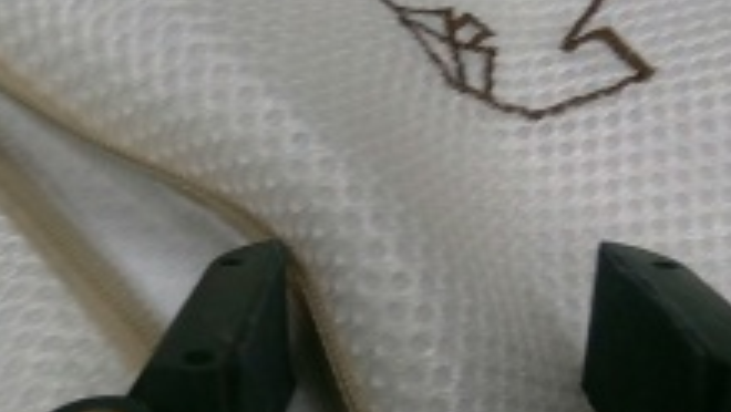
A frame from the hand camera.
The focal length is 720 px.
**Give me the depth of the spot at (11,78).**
11.2 centimetres

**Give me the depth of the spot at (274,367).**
8.5 centimetres

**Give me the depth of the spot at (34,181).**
10.9 centimetres

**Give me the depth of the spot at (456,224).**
10.3 centimetres

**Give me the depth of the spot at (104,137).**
10.7 centimetres

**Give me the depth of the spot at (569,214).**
11.6 centimetres

